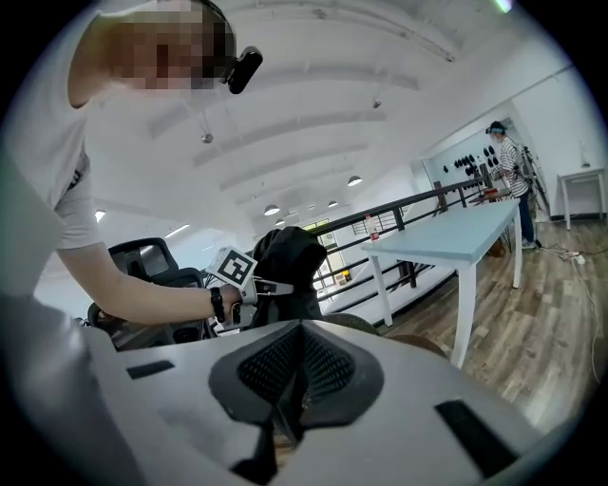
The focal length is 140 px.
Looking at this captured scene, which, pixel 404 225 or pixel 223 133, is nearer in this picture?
pixel 404 225

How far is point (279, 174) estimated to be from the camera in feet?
15.169

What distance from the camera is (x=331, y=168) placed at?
5.272 m

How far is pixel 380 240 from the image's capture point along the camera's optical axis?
0.952 metres

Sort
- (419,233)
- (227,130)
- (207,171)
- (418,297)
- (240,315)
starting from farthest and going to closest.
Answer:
(207,171), (227,130), (418,297), (419,233), (240,315)

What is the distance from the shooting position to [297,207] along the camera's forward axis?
7.010 meters

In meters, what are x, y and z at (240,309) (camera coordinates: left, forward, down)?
(0.129, 0.265, 0.130)

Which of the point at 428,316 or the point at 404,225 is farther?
the point at 404,225

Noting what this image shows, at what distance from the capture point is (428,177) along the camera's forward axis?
3.820 meters

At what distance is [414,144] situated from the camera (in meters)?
2.972

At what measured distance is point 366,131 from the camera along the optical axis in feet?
11.777

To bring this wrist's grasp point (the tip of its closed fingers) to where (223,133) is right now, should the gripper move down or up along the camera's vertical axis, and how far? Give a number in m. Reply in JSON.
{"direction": "up", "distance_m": 2.460}

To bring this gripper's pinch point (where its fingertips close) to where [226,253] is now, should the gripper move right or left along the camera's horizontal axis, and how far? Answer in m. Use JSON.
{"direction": "left", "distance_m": 0.143}

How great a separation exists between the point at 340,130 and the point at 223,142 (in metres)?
3.132

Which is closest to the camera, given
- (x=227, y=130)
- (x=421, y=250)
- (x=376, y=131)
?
(x=421, y=250)

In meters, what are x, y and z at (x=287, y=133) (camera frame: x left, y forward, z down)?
(0.417, 3.020, -2.813)

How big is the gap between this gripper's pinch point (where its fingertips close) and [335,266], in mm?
7593

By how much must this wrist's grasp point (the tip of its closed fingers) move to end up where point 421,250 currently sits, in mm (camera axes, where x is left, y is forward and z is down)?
(-497, 397, -37)

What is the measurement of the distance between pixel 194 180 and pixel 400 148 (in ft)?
19.670

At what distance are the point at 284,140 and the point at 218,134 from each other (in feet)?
5.443

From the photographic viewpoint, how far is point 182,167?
97.58 inches

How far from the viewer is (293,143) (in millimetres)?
3441

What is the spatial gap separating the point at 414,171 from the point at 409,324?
5.370 meters

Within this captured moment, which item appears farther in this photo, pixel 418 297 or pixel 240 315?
pixel 418 297

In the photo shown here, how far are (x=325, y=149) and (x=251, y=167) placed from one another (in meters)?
2.389

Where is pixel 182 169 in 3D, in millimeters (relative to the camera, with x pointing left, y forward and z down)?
(2799, 2493, -1779)

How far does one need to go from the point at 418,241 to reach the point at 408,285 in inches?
38.41
